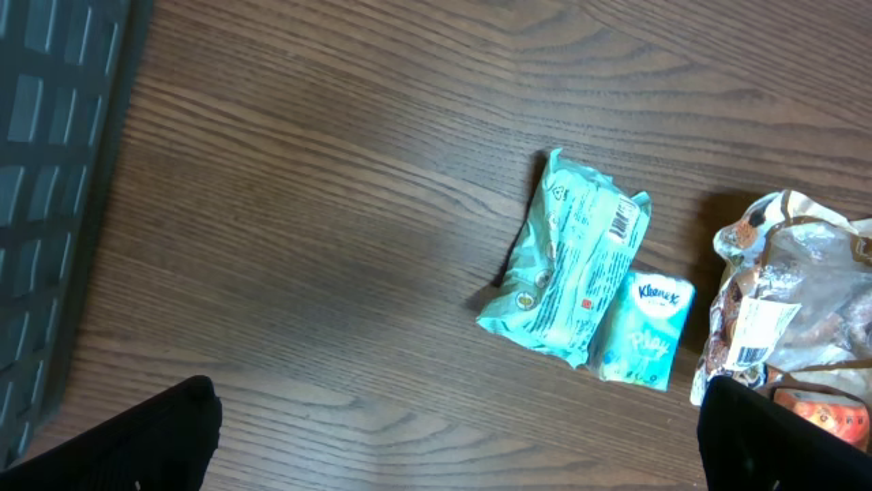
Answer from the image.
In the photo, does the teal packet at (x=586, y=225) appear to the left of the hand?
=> nope
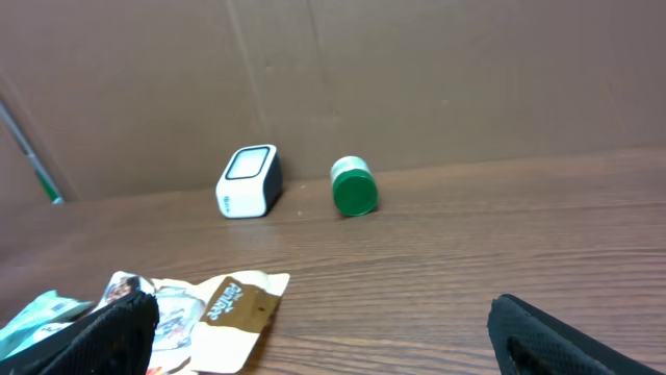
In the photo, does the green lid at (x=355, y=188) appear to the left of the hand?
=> nope
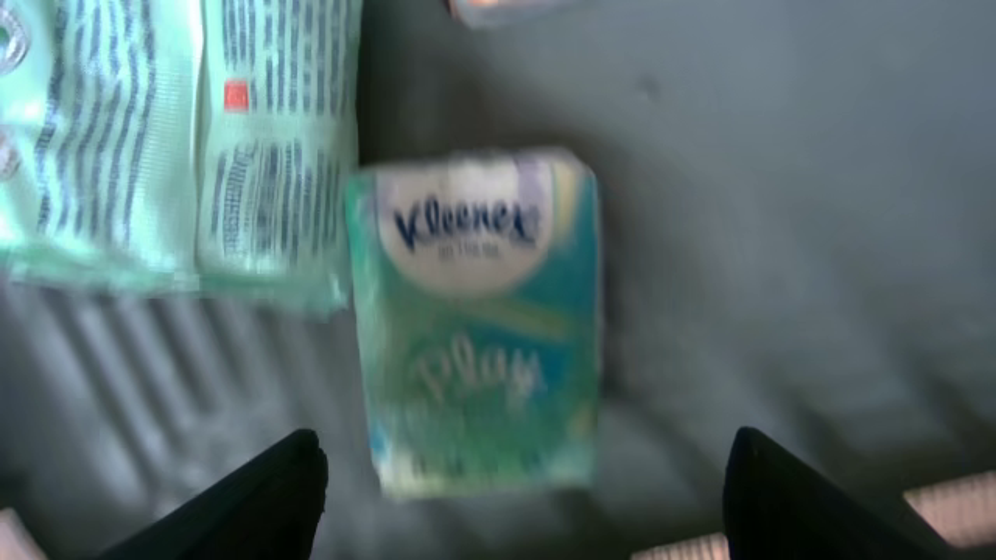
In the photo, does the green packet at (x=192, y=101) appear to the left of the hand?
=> yep
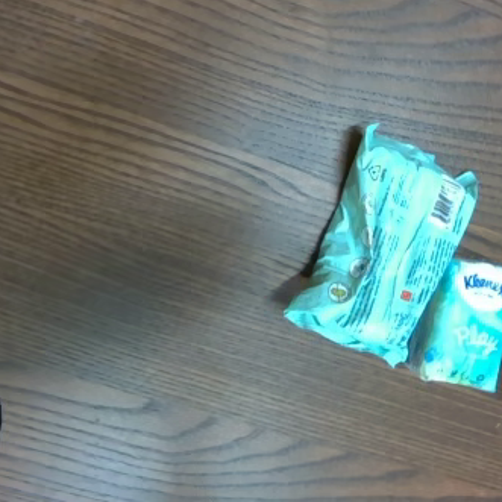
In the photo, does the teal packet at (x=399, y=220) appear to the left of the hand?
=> nope
